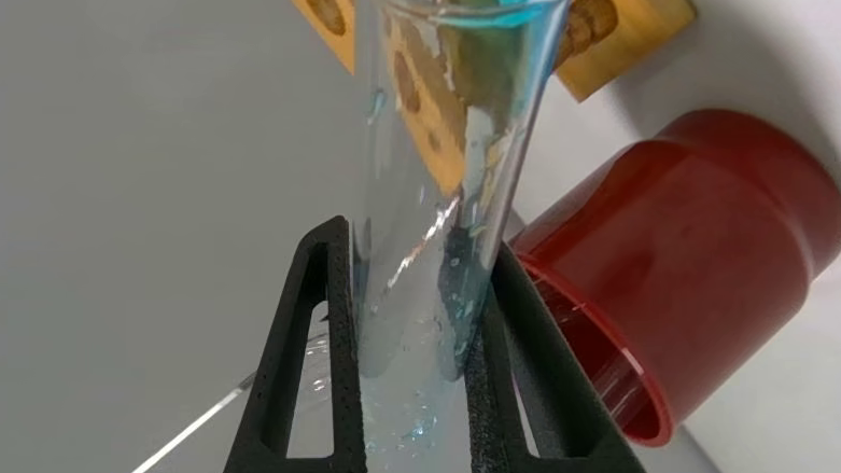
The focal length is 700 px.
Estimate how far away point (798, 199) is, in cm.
20.5
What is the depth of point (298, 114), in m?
0.424
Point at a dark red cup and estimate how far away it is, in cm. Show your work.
Location: (675, 255)
Endpoints: (607, 162), (761, 345)
Apparent size = √((761 - 607)² + (345 - 162)²) = 239 px
Real size ≈ 7.3 cm
Depth = focal length × real size / apparent size = 700 × 7.3 / 239 = 21.4 cm
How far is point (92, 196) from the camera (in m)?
0.407
